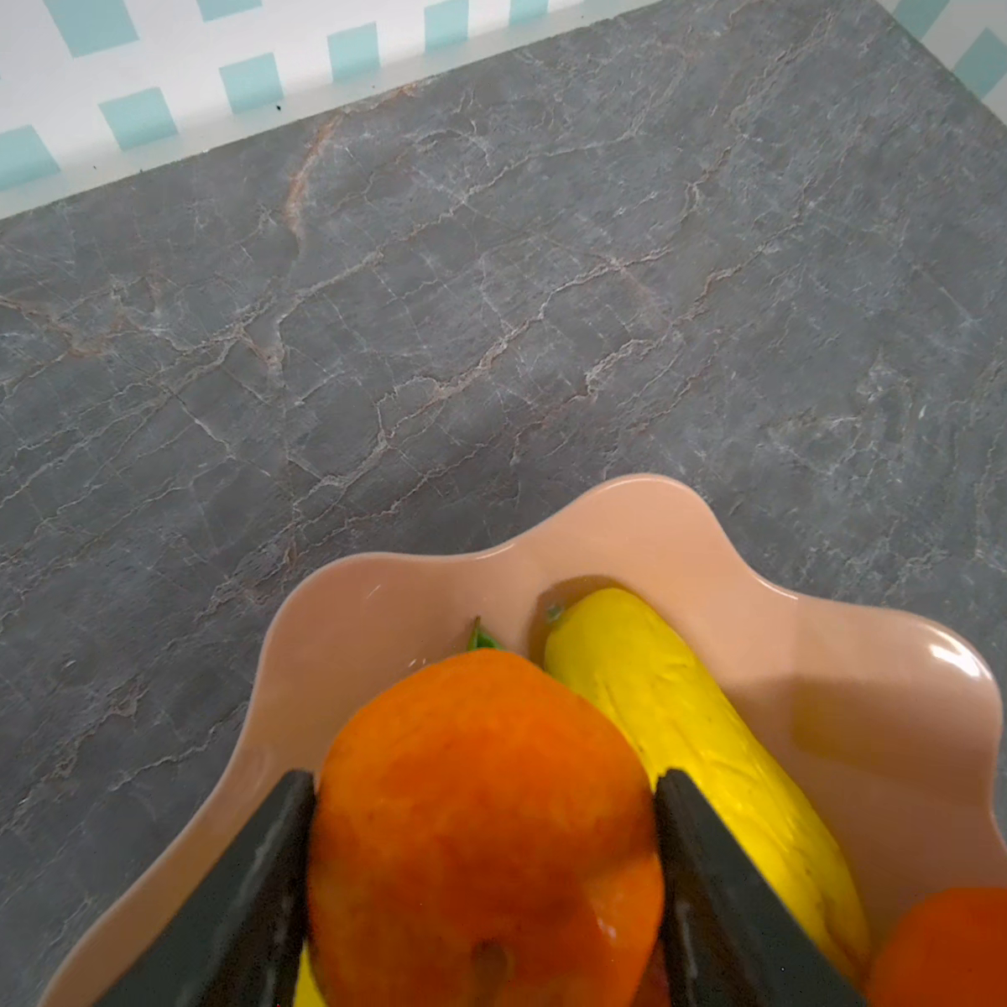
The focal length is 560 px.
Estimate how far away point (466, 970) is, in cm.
7.0
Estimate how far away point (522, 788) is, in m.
0.08
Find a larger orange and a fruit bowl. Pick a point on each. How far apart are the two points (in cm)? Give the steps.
Larger orange: at (482, 872), depth: about 7.2 cm
Fruit bowl: at (868, 697), depth: about 17.1 cm
Offset across the image: about 11.9 cm
Depth offset = 17.1 - 7.2 = 9.9 cm
Distance = sqrt(offset across the image^2 + depth offset^2) = sqrt(11.9^2 + 9.9^2) = 15.5 cm
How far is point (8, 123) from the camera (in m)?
0.26
